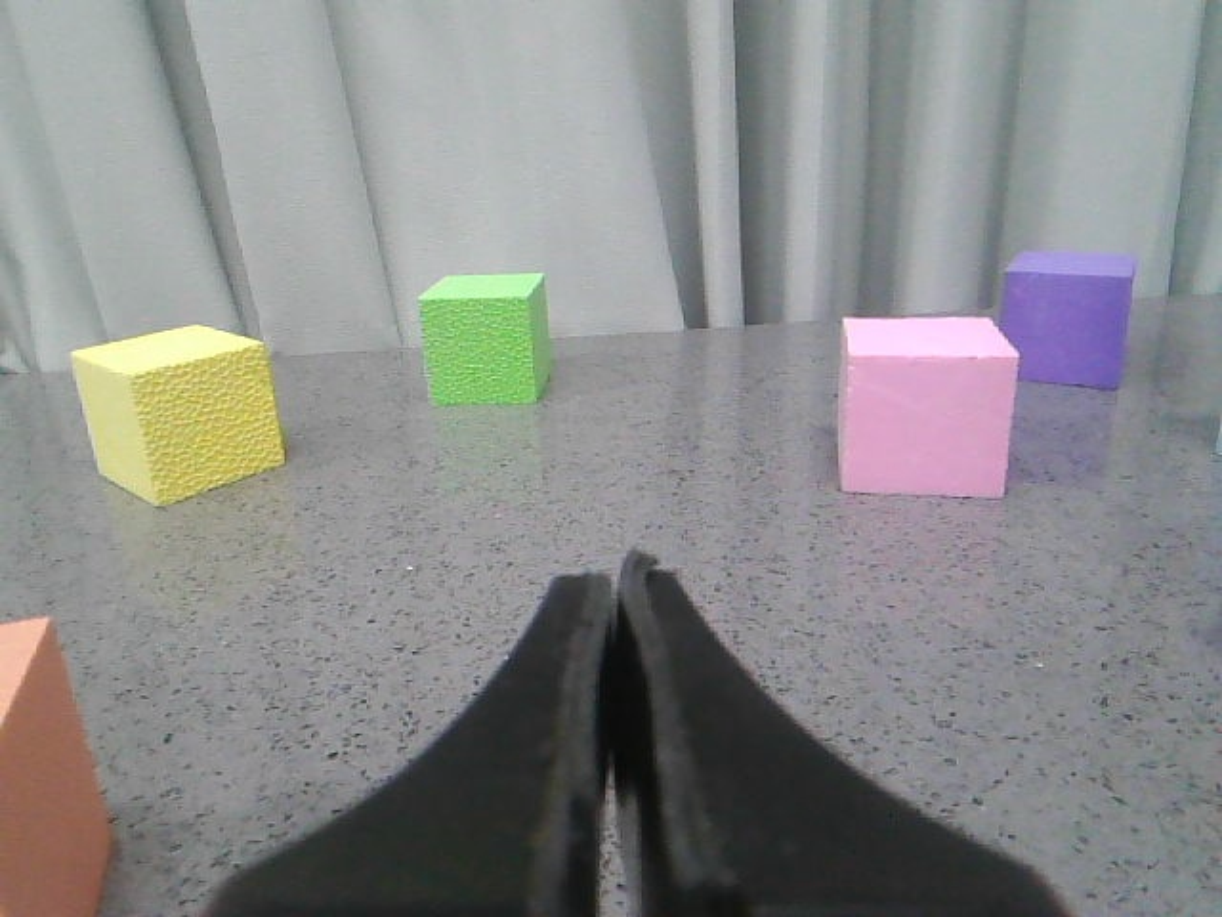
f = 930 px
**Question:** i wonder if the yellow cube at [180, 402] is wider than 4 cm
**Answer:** Yep.

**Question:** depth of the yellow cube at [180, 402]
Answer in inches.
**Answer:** Approximately 15.7 in.

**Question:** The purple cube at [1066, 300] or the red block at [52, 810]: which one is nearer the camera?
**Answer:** The red block.

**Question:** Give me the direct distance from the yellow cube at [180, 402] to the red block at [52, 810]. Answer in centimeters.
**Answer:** Approximately 24.0 cm.

